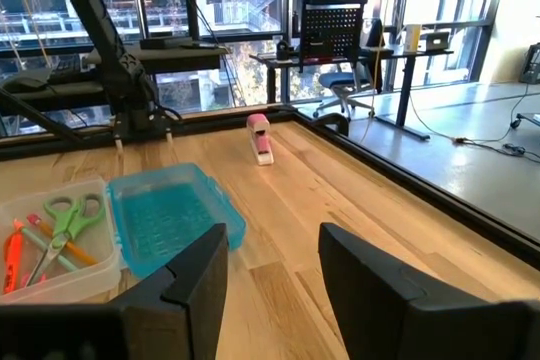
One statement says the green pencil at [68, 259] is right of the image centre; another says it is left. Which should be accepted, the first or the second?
The second
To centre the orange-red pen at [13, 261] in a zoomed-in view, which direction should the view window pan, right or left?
Left
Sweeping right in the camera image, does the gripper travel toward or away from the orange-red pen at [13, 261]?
Away from
